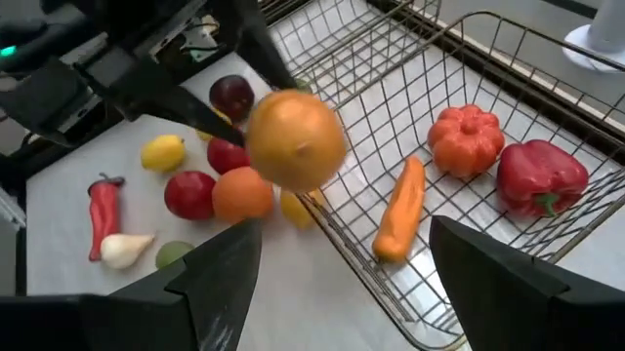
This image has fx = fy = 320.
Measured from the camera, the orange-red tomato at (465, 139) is 34.0 cm away.
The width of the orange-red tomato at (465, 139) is 7.5 cm.
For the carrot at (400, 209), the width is 3.6 cm.
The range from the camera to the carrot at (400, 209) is 33.9 cm.
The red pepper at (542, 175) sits 29.8 cm from the camera.
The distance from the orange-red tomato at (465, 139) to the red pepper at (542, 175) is 7.9 cm.
